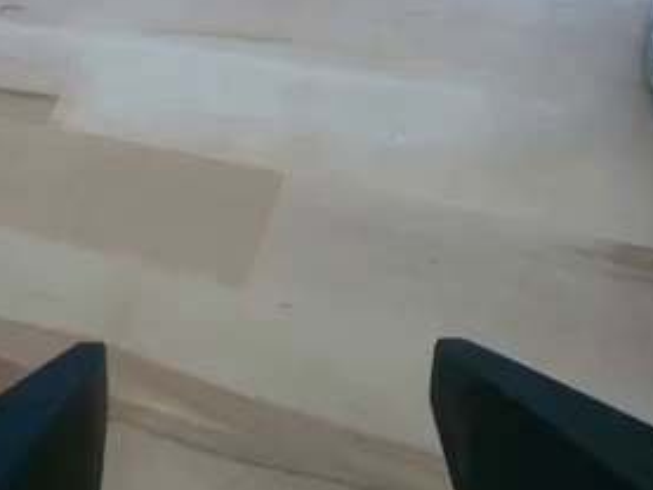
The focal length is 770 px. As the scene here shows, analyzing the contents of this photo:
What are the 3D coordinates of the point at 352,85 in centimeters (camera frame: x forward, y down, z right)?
(27.5, -5.6, 0.8)

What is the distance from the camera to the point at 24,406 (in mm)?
78

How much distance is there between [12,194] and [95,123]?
0.041 metres

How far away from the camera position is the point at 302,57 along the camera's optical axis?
283 millimetres

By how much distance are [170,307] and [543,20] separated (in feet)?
0.526

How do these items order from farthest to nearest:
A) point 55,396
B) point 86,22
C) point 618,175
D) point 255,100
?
point 86,22 → point 255,100 → point 618,175 → point 55,396

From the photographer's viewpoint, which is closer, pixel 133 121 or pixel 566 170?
pixel 566 170

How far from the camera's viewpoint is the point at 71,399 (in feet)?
0.265

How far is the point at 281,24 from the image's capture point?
0.952ft

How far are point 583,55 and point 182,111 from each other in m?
0.138

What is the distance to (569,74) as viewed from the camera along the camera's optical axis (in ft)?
0.876

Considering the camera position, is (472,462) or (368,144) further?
(368,144)

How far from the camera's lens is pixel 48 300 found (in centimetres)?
25.4

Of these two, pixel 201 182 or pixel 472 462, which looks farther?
pixel 201 182

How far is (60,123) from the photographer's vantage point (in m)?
0.283

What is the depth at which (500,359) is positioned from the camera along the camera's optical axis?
103 millimetres

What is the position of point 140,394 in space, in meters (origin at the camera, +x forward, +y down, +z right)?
(0.237, 0.047, -0.059)

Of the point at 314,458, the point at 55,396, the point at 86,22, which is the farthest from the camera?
the point at 86,22

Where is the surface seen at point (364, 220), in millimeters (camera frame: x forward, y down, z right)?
(253, -8, 11)

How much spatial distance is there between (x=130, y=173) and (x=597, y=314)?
15.9cm

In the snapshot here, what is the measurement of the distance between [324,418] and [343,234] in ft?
0.196

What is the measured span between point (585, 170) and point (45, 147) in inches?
7.39

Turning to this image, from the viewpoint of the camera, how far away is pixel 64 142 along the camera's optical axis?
280mm
